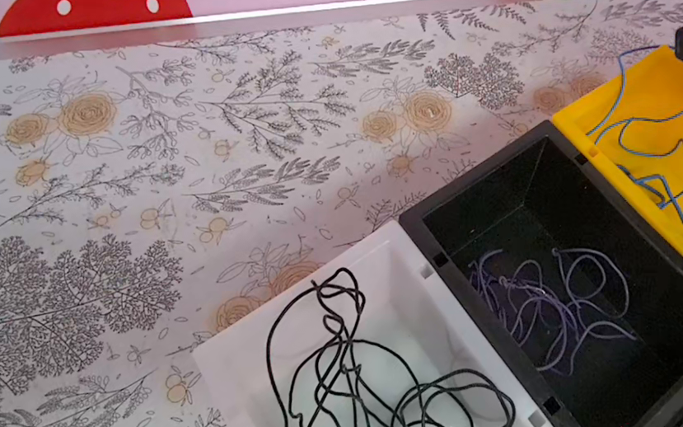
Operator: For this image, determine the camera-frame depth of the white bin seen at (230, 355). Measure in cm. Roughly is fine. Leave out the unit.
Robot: 28
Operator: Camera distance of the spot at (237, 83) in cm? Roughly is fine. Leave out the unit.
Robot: 47
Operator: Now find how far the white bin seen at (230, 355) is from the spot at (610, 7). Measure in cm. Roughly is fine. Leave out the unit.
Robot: 45
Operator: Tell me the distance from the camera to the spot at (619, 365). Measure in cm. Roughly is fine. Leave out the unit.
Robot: 33
